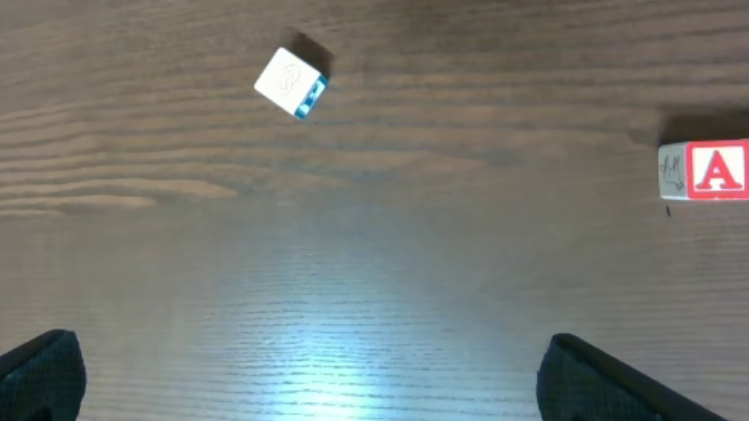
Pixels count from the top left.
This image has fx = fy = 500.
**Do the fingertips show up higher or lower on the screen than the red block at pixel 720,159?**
Lower.

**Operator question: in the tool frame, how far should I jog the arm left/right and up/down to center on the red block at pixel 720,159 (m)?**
Right: 0.209 m, then down: 0.026 m.

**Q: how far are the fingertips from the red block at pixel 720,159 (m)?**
0.263 m.

